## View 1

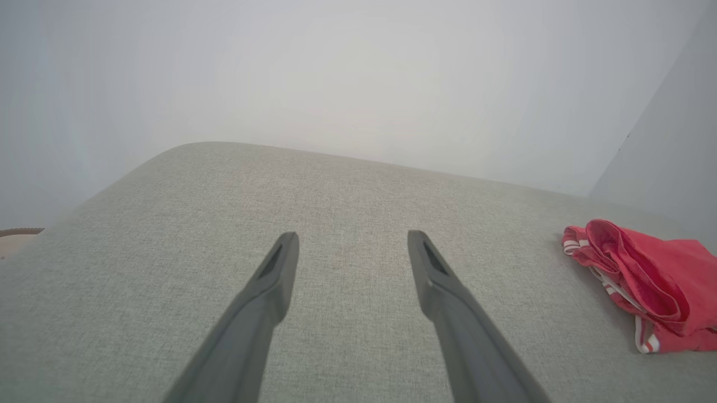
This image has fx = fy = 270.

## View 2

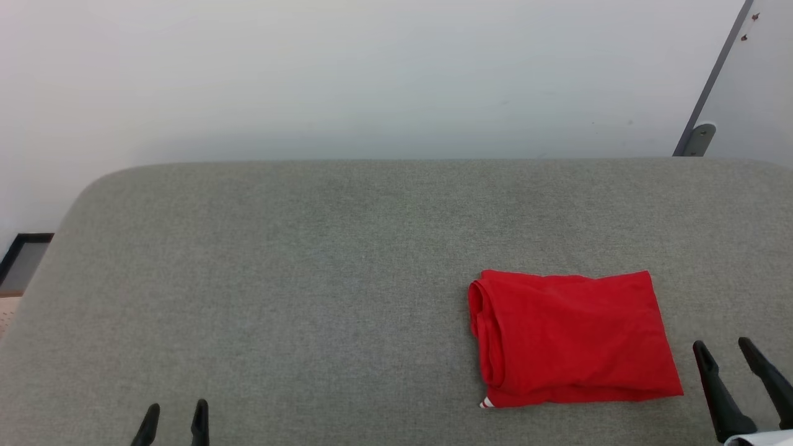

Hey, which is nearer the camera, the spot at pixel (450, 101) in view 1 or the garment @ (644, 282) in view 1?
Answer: The garment @ (644, 282) in view 1
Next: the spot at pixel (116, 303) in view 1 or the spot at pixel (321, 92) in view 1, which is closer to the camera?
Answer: The spot at pixel (116, 303) in view 1
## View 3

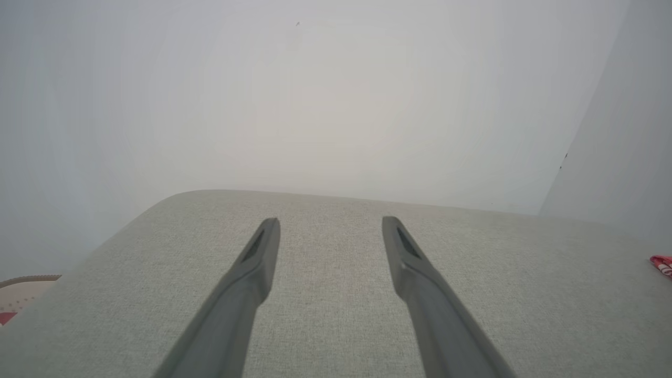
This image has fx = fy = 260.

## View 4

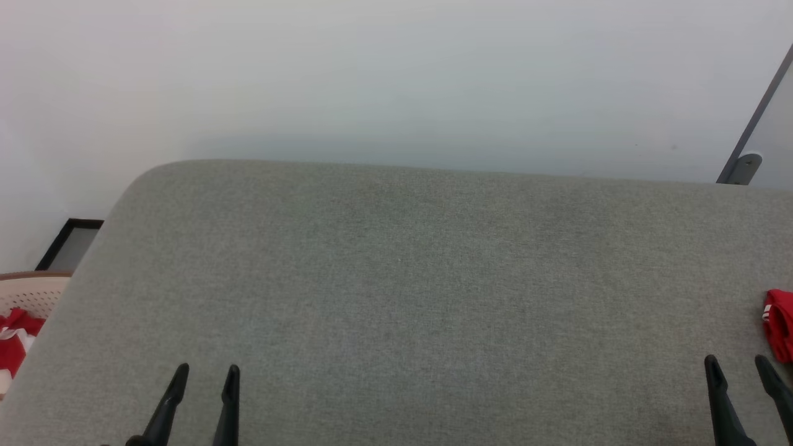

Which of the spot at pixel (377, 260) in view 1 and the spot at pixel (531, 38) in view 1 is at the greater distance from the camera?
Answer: The spot at pixel (531, 38) in view 1
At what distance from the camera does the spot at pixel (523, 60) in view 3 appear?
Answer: Approximately 0.587m
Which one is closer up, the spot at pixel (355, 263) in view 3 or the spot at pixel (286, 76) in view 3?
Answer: The spot at pixel (355, 263) in view 3
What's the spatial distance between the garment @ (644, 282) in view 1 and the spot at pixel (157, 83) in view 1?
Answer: Approximately 0.877m
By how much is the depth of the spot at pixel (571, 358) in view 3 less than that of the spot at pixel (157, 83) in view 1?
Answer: 0.343m
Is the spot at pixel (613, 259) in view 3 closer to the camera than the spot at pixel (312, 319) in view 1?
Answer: No
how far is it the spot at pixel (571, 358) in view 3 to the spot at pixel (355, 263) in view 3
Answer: Approximately 0.249m
